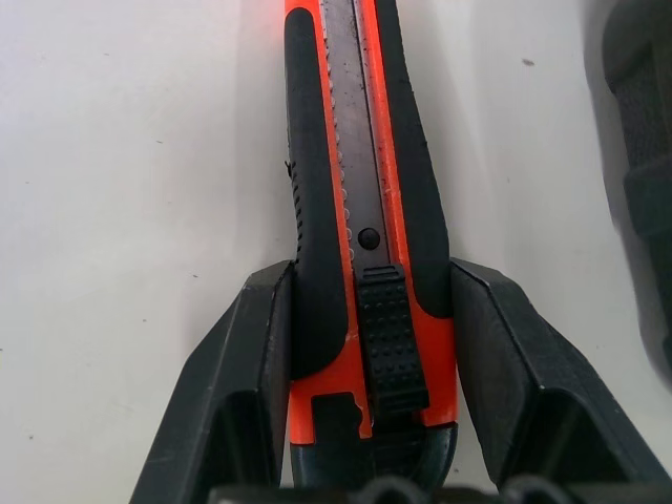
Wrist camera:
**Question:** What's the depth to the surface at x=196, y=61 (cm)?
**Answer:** Estimated at 10.6 centimetres.

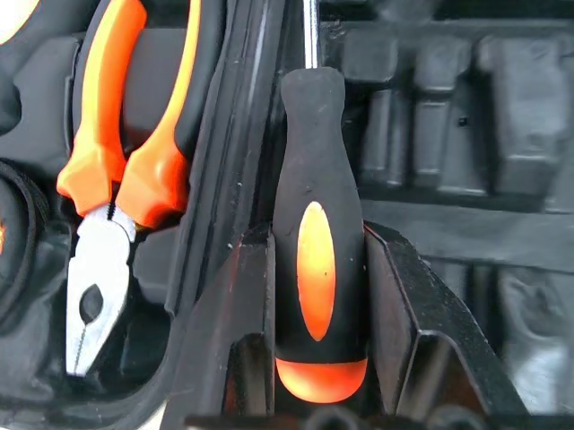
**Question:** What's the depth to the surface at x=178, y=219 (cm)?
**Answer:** Estimated at 11.2 centimetres.

